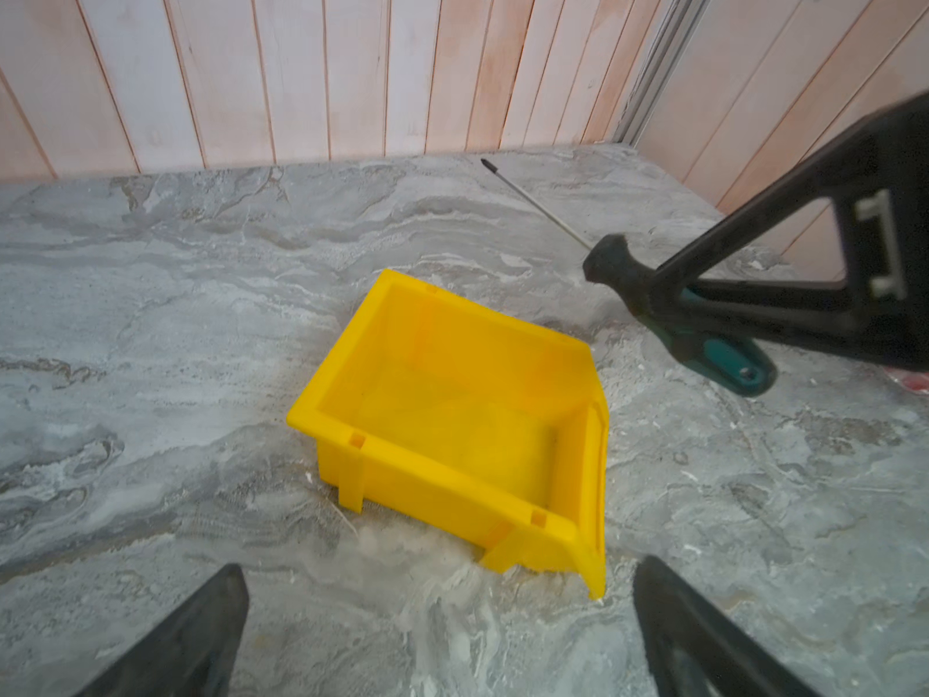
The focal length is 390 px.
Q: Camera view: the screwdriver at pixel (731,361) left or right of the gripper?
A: right
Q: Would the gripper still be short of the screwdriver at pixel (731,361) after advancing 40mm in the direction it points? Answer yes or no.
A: yes
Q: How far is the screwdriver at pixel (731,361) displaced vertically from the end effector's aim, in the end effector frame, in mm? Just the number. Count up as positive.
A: +16
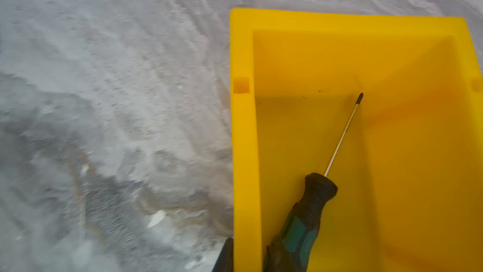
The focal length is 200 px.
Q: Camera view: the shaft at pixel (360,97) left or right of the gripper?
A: right
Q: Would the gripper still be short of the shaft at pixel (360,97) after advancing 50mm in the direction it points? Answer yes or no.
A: yes
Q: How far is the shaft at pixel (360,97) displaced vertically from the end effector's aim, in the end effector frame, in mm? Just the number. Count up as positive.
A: +40
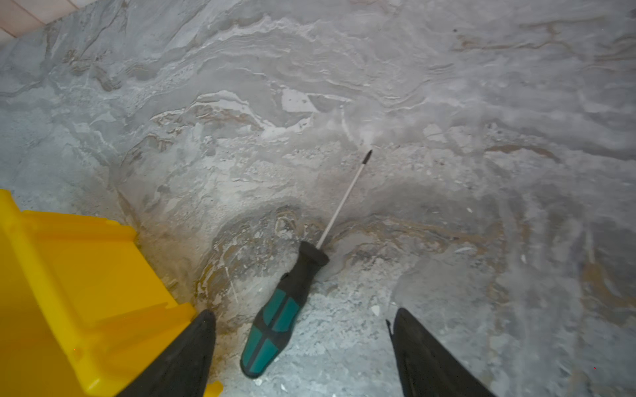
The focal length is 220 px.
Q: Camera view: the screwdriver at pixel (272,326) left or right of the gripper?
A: left
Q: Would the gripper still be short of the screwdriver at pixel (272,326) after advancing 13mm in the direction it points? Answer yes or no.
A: yes
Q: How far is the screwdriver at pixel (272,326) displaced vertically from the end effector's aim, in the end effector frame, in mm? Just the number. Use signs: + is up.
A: -39
